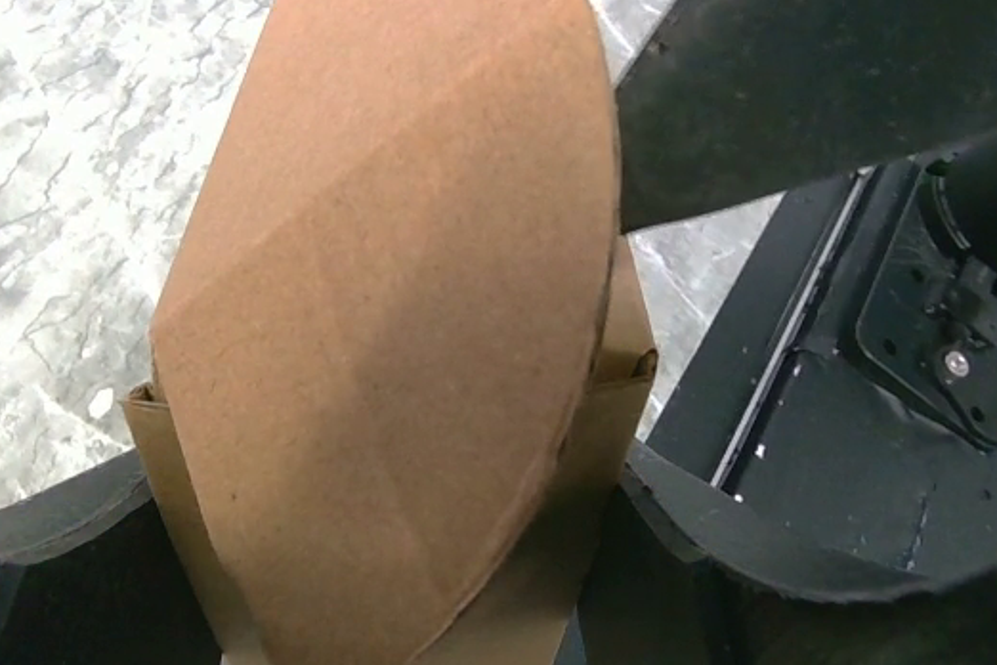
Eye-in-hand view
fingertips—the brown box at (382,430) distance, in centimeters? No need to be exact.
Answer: About 7 cm
